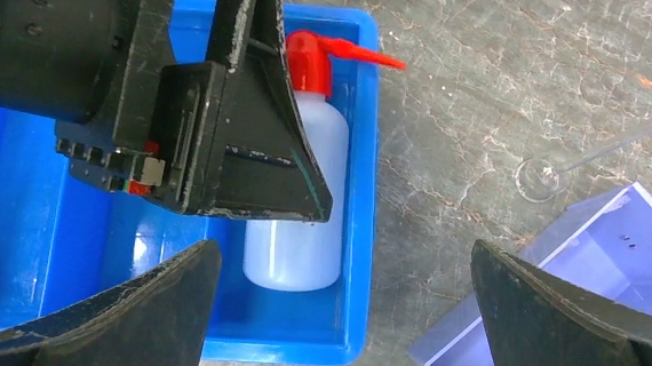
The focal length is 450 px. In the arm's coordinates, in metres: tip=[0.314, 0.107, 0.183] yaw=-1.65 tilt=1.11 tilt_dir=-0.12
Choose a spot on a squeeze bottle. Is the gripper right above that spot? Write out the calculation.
Squeeze bottle: at (289, 255)
Going straight down, the gripper lands at: (331, 273)
Offset right in the image ~ -0.024 m
Offset up in the image ~ 0.010 m
Image right, in the arm's axes = (cos(yaw), sin(yaw)) = (cos(-1.65), sin(-1.65)) = (-0.079, -0.997)
Image up, in the arm's axes = (-sin(yaw), cos(yaw)) = (0.997, -0.079)
Move = offset right * image right + offset up * image up = -0.024 * (-0.079, -0.997) + 0.010 * (0.997, -0.079) = (0.012, 0.023) m
Goal = tip + move = (0.314, 0.107) + (0.012, 0.023) = (0.326, 0.130) m
Distance to move = sqrt(0.012**2 + 0.023**2) = 0.026 m
Lined up (within 0.02 m)? 0.026 >= 0.02, so no
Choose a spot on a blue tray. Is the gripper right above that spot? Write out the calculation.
Blue tray: at (66, 240)
Going straight down, the gripper lands at: (331, 273)
Offset right in the image ~ -0.153 m
Offset up in the image ~ 0.020 m
Image right, in the arm's axes = (cos(yaw), sin(yaw)) = (cos(-1.65), sin(-1.65)) = (-0.079, -0.997)
Image up, in the arm's axes = (-sin(yaw), cos(yaw)) = (0.997, -0.079)
Move = offset right * image right + offset up * image up = -0.153 * (-0.079, -0.997) + 0.020 * (0.997, -0.079) = (0.032, 0.151) m
Goal = tip + move = (0.314, 0.107) + (0.032, 0.151) = (0.346, 0.258) m
Distance to move = sqrt(0.032**2 + 0.151**2) = 0.154 m
Lined up (within 0.02 m)? 0.154 >= 0.02, so no
